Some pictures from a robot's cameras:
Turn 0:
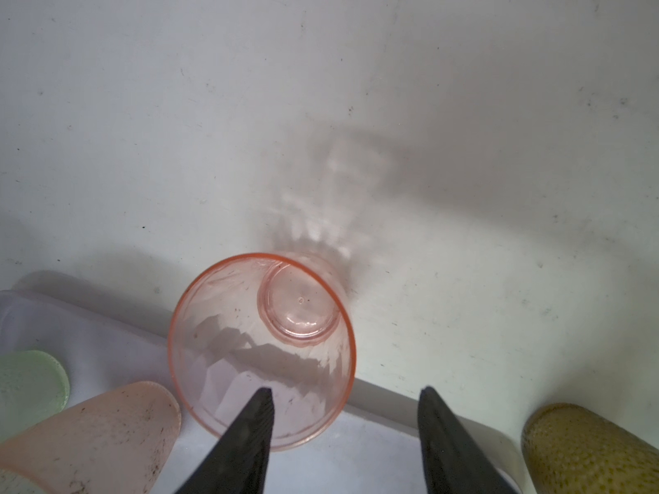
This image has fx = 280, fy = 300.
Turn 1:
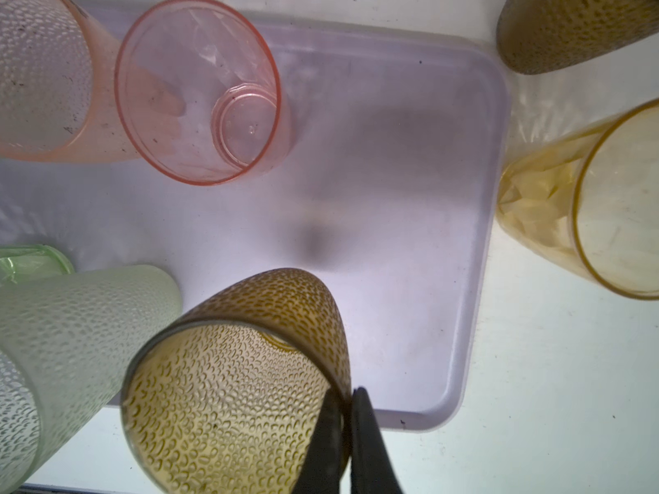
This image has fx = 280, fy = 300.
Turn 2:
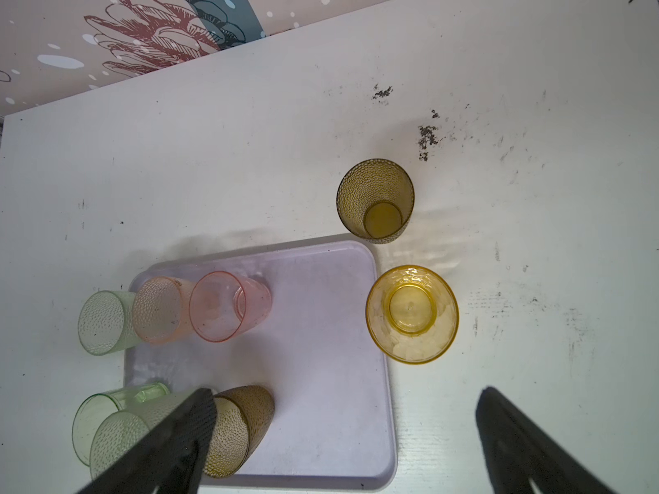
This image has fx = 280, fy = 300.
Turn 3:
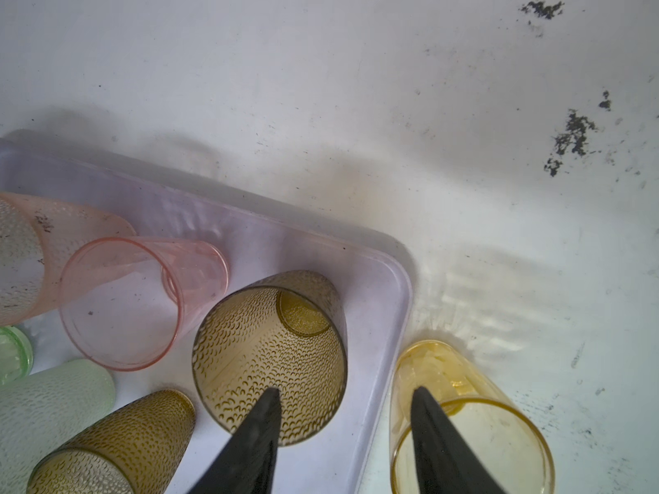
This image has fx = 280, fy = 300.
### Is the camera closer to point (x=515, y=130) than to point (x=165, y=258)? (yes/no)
No.

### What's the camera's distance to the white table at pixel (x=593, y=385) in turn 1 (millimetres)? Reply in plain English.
219 mm or so.

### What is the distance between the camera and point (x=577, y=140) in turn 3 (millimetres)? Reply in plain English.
196 mm, roughly.

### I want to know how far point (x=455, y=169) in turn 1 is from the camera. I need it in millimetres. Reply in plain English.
195 mm or so.

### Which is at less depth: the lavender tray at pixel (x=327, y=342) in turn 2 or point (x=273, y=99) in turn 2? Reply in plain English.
The lavender tray at pixel (x=327, y=342) in turn 2 is the nearer one.

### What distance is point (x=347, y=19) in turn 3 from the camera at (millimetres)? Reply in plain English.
It's about 207 mm away.

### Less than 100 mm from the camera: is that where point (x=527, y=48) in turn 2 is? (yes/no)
No.

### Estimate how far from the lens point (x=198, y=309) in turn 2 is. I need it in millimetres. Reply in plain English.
Roughly 336 mm from the viewpoint.

